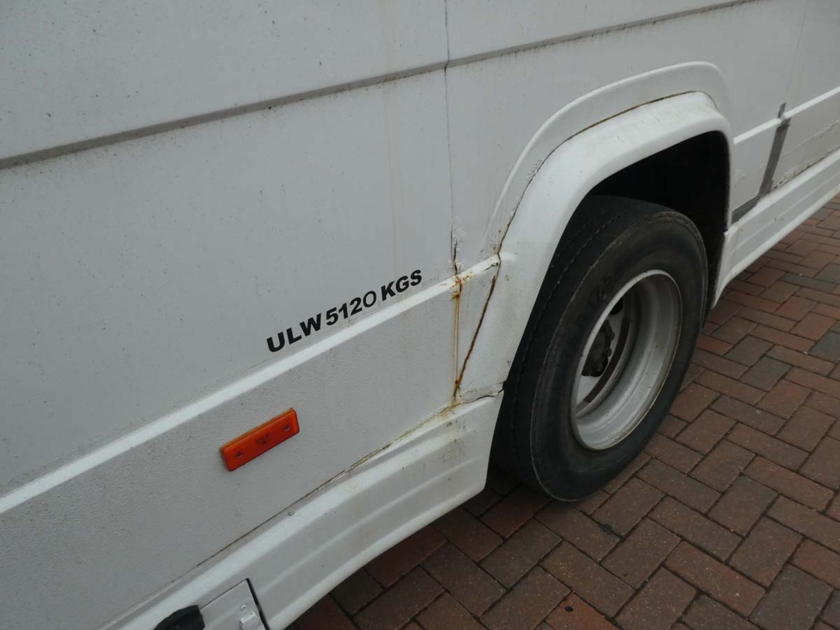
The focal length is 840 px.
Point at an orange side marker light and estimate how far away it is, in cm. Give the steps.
Pixel: (260, 439)
Opposite edges: (224, 460), (296, 418)
Span in pixels = √((296 - 224)² + (460 - 418)²) = 83 px
Real span ≈ 12.4 cm
Depth = focal length × real span / span in pixels = 840 × 12.4 / 83 = 125.5 cm
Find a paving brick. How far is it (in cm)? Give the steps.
Pixel: (714, 578)
Opposite edges: (671, 553), (757, 603)
Span in pixels = √((757 - 671)² + (603 - 553)²) = 99 px
Real span ≈ 20.5 cm
Depth = focal length × real span / span in pixels = 840 × 20.5 / 99 = 173.9 cm
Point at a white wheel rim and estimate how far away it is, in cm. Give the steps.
Pixel: (627, 360)
Opposite edges: (588, 448), (663, 271)
Span in pixels = √((663 - 588)² + (448 - 271)²) = 192 px
Real span ≈ 45.7 cm
Depth = focal length × real span / span in pixels = 840 × 45.7 / 192 = 199.9 cm
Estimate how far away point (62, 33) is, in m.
0.961
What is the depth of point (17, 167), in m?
0.974
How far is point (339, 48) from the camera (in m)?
1.122
